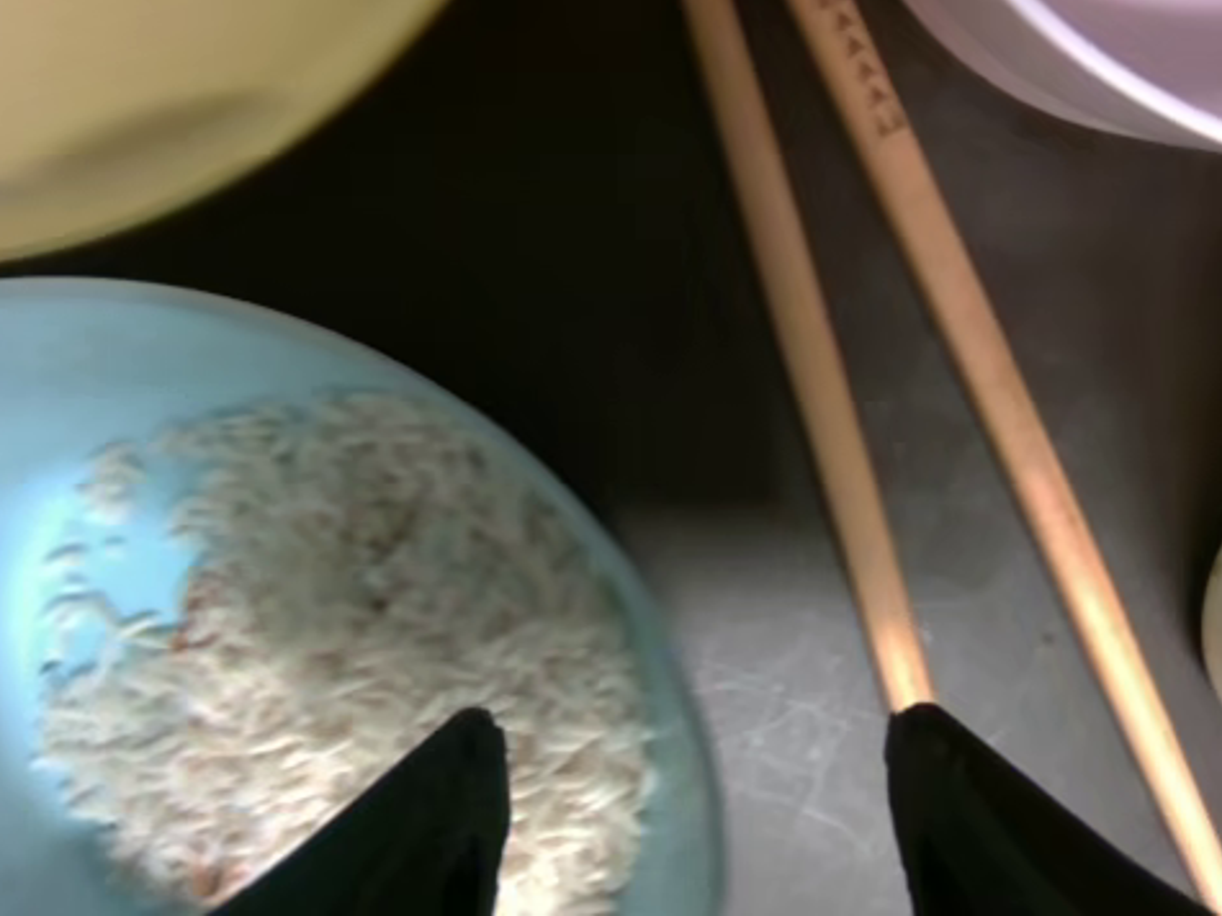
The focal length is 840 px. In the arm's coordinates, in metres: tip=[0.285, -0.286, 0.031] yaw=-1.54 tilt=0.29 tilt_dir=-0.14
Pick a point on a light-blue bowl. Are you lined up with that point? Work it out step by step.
Light-blue bowl: pixel (21, 371)
Spot straight below the gripper: (671, 640)
Error right in the image: about -0.086 m
Error up in the image: about 0.041 m
Image right, in the arm's axes = (cos(yaw), sin(yaw)) = (cos(-1.54), sin(-1.54)) = (0.031, -1.000)
Image up, in the arm's axes = (-sin(yaw), cos(yaw)) = (1.000, 0.031)
Move = error right * image right + error up * image up = -0.086 * (0.031, -1.000) + 0.041 * (1.000, 0.031) = (0.038, 0.087) m
Goal = tip + move = (0.285, -0.286) + (0.038, 0.087) = (0.323, -0.199) m
Distance to move = sqrt(0.038^2 + 0.087^2) = 0.095 m
Lined up (within 0.02 m)? 0.095 >= 0.02, so no
